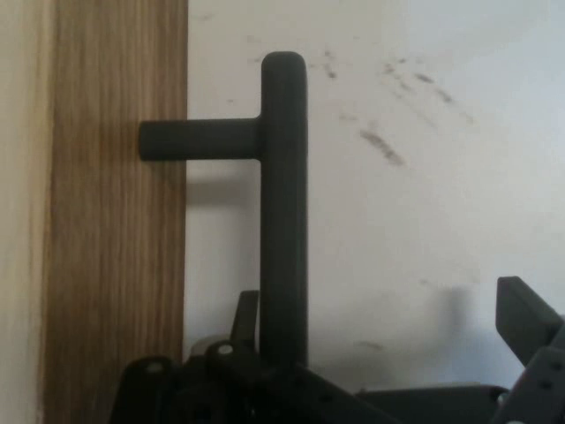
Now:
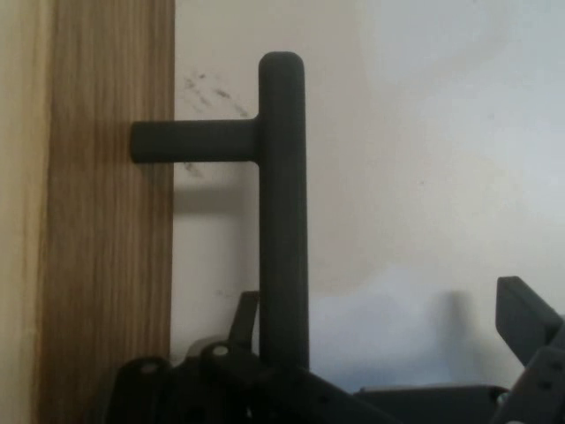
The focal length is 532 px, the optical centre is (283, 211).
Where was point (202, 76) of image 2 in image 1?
[401, 60]
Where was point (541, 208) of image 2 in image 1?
out of view
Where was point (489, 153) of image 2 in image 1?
out of view
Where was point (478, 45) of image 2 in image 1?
out of view
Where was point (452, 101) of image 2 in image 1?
out of view
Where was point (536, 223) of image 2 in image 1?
out of view
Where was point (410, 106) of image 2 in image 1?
out of view
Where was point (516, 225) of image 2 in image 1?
out of view
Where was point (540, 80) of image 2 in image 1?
out of view
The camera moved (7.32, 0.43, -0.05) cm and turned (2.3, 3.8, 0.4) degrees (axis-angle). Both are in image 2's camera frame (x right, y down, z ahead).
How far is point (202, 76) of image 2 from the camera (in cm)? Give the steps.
Match in image 1: (401, 60)
Lens distortion: small
Corrected for the turn = (401, 60) rotated by (-2.3, -3.8, -0.4) degrees = (362, 84)
Disparity in x = 362 - 202 = 160 px
Pixels from centre = 362 - 283 = 79 px
Depth = (focal length · move right - pixels from centre · move ahead) / disparity = (532 · 7.32 - 79 · (-0.05)) / 160 = (3894.24 - (-3.95)) / 160 = 3898.19 / 160 = 24.4 cm
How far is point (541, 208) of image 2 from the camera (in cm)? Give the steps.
Match in image 1: out of view, so can't triangulate
Depth by eye ≈ 22.5 cm
